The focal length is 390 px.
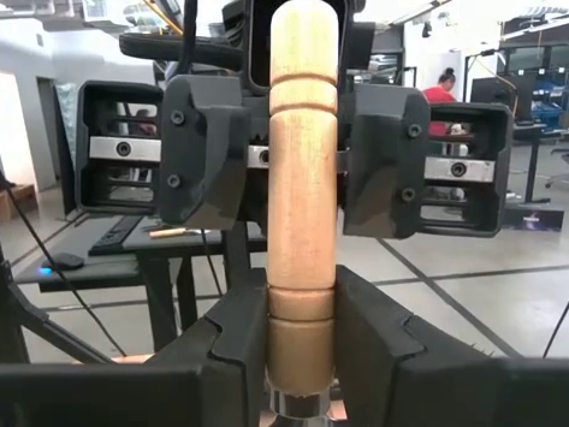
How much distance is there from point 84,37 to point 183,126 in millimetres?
6737

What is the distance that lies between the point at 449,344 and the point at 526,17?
7.172 metres

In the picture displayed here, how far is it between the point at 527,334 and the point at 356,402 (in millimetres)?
2752

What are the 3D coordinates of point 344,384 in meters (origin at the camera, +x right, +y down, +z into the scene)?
(0.014, 0.039, 0.090)

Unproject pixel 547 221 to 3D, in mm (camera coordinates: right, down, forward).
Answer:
(2613, 84, 4021)

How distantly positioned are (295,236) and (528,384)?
5.8 cm

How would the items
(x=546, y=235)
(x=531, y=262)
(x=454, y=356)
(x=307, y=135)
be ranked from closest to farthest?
(x=454, y=356)
(x=307, y=135)
(x=531, y=262)
(x=546, y=235)

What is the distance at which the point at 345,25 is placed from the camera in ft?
0.572

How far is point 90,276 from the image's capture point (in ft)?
3.455

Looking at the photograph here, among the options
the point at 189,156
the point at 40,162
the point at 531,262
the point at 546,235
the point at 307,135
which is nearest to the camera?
the point at 307,135

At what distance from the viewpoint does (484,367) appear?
1.80 inches

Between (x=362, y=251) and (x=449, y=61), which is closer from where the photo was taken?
(x=362, y=251)

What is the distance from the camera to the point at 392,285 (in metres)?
3.025

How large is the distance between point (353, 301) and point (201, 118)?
0.316 feet

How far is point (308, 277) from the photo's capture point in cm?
9.2

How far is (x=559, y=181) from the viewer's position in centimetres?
583.6

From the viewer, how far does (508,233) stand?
4.015 meters

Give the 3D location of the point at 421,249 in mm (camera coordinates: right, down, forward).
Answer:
(1266, 336, 3700)

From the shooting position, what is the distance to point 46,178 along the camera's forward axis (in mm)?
5634

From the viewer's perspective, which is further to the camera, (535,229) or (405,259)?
(535,229)

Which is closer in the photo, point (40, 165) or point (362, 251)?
point (362, 251)

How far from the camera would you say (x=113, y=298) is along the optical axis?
114.34 inches

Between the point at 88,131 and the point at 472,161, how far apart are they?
16.3 centimetres
